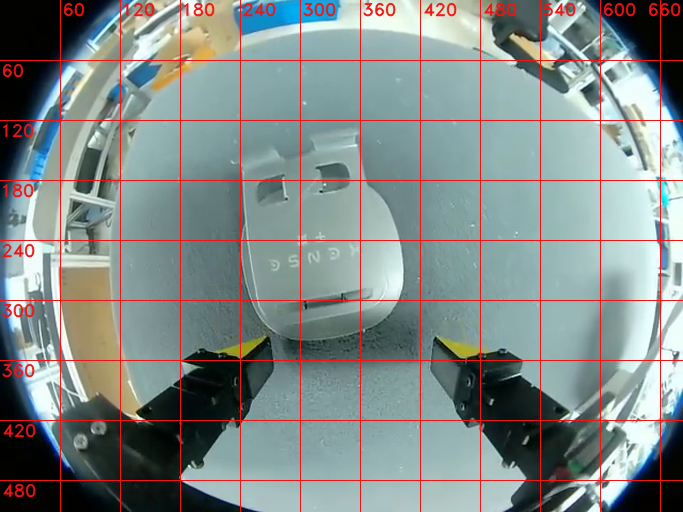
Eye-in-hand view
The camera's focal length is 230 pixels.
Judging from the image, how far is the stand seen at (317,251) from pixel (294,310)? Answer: About 2.8 centimeters
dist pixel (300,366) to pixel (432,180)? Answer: About 13.2 centimeters
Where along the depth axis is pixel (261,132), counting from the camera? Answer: About 11.7 centimeters
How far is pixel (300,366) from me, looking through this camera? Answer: About 11.6 centimeters
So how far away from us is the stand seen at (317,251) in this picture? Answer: About 9.7 centimeters
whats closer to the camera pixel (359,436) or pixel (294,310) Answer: Pixel (294,310)
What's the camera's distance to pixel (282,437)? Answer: About 11.4 centimeters
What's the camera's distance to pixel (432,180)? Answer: About 12.0 centimeters
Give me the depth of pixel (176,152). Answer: About 11.5 centimeters
